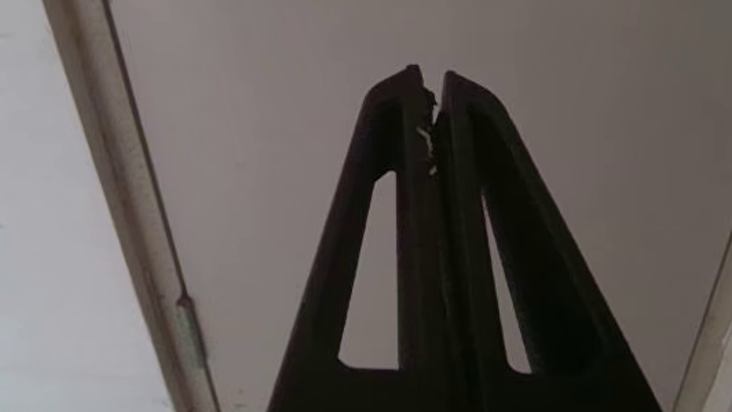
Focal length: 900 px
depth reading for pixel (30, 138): 69 centimetres
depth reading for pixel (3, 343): 88 centimetres
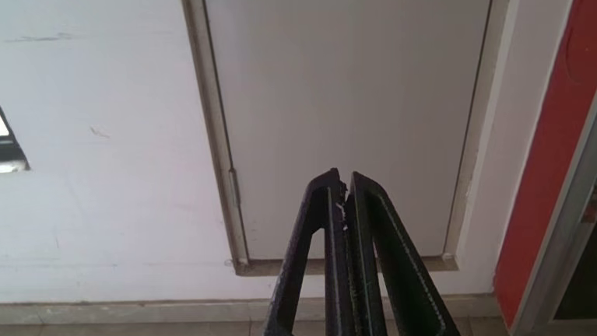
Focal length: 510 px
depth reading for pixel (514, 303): 111 centimetres
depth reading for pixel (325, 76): 101 centimetres
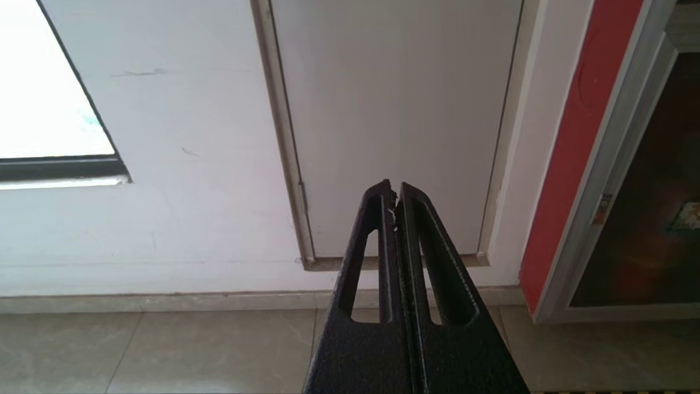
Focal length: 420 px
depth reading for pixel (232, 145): 105 centimetres
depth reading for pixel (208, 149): 106 centimetres
